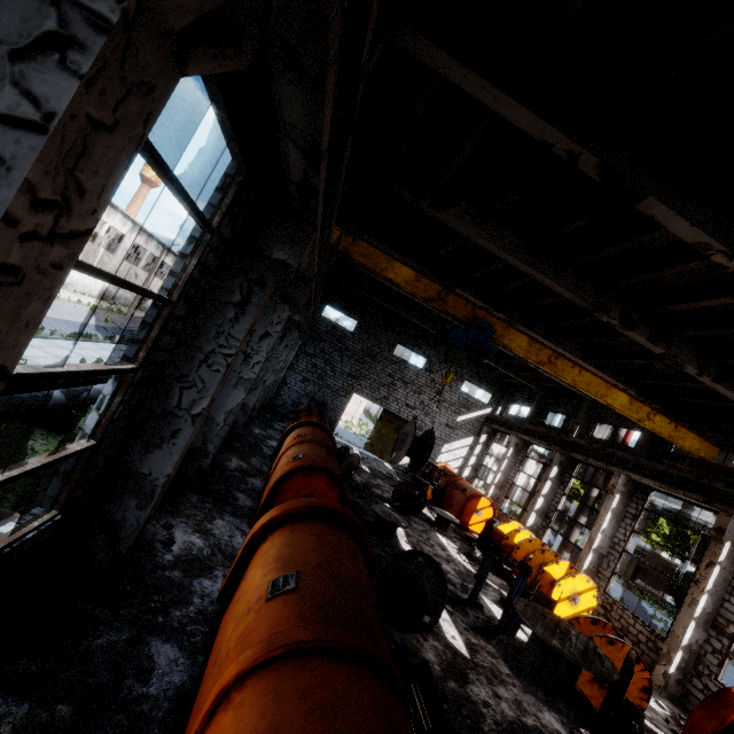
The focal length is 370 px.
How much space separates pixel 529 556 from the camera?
1530 centimetres

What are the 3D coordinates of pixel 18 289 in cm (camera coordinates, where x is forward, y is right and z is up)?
(132, -125, 28)

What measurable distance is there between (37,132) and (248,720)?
160 inches

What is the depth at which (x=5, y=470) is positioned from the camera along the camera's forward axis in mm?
3338

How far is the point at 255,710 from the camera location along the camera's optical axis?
3.06 metres

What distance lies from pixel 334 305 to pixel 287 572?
24.6 metres

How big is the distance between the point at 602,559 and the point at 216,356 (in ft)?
64.3

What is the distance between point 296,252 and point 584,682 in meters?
12.1

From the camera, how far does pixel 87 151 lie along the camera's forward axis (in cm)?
131

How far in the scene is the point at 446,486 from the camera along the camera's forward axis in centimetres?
2395

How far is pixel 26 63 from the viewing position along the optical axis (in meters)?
1.13

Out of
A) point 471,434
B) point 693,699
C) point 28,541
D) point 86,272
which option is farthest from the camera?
point 471,434

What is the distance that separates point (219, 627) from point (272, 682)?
3303 millimetres

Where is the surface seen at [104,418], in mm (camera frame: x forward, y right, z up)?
(4664, -3330, -649)

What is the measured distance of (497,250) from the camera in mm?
11141

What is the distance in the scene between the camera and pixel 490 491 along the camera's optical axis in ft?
84.3

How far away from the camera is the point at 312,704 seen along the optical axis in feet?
9.89

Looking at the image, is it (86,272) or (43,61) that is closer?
(43,61)

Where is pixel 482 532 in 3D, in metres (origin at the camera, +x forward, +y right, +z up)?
(19.56, 6.14, -8.83)

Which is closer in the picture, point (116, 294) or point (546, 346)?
point (546, 346)

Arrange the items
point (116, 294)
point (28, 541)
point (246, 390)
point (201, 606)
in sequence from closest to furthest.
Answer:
point (28, 541), point (201, 606), point (246, 390), point (116, 294)

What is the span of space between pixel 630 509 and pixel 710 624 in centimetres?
493

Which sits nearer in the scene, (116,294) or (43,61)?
(43,61)
